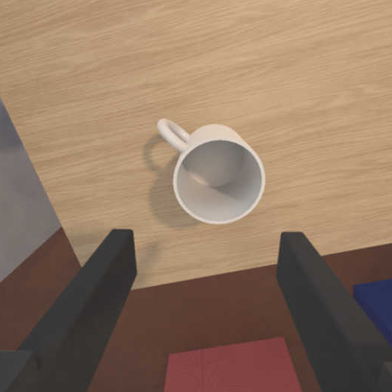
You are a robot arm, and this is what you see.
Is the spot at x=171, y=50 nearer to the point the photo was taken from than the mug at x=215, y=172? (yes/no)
Yes.
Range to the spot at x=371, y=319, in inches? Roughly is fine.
The spot at x=371, y=319 appears at a camera distance of 47 in.
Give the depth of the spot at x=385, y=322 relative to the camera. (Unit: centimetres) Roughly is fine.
The spot at x=385, y=322 appears at a camera distance of 110 cm.
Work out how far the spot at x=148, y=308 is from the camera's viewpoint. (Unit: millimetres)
The spot at x=148, y=308 appears at a camera distance of 1417 mm.
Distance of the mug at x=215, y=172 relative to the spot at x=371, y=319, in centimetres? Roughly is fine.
Taking depth into account, the spot at x=371, y=319 and the mug at x=215, y=172 are 134 cm apart.
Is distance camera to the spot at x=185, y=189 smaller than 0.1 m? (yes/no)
No.
